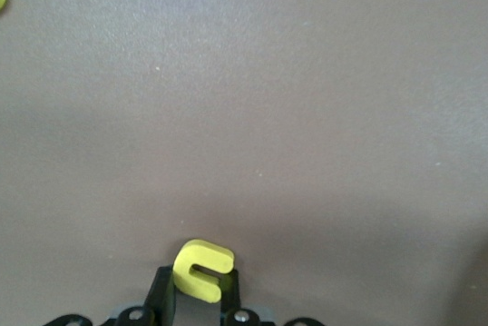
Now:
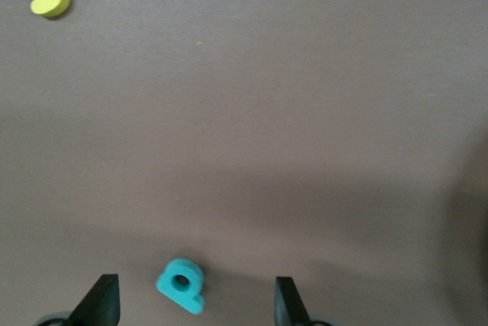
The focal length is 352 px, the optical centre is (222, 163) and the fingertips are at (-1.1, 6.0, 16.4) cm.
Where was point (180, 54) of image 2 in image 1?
[134, 80]
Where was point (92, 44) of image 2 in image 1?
[28, 55]
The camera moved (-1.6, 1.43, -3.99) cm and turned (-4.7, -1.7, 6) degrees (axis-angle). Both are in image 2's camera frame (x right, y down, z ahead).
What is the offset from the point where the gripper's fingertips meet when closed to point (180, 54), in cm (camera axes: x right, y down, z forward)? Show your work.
Match in image 1: (134, 80)
Lens distortion: small
With the camera's turn undone = (134, 80) rotated by (4.7, 1.7, -6) degrees = (133, 59)
Shift in x = 133 - 180 = -47 px
Pixels from centre = 133 - 222 = -89 px
Depth = (focal length × move right - pixels from centre × move ahead) / shift = (352 × (-1.6) - (-89) × (-3.99)) / (-47) = (-563.2 - 355.11) / (-47) = -918.31 / (-47) = 19.5 cm
Right of the camera = (x - centre x) × depth / focal length = (180 - 222) × 19.5 / 352 = -2.3 cm
Down from the camera = (y - centre y) × depth / focal length = (54 - 163) × 19.5 / 352 = -6.0 cm
Offset = (right, down, depth) - fingertips = (-2.3, -6.0, 19.5) - (-1.1, 6.0, 16.4) = (-1.2, -12.0, 3.1) cm
If I closed now, would that point be between the fingertips? no
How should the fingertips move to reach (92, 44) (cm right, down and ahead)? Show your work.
Match in image 1: (28, 55)
Lens distortion: small
With the camera's turn undone = (28, 55) rotated by (4.7, 1.7, -6) degrees = (25, 45)
Shift in x = 25 - 92 = -67 px
Pixels from centre = 25 - 222 = -197 px
Depth = (focal length × move right - pixels from centre × move ahead) / shift = (352 × (-1.6) - (-197) × (-3.99)) / (-67) = (-563.2 - 786.03) / (-67) = -1349.23 / (-67) = 20.1 cm
Right of the camera = (x - centre x) × depth / focal length = (92 - 222) × 20.1 / 352 = -7.4 cm
Down from the camera = (y - centre y) × depth / focal length = (44 - 163) × 20.1 / 352 = -6.8 cm
Offset = (right, down, depth) - fingertips = (-7.4, -6.8, 20.1) - (-1.1, 6.0, 16.4) = (-6.3, -12.8, 3.7) cm
If I closed now, would that point be between the fingertips? no
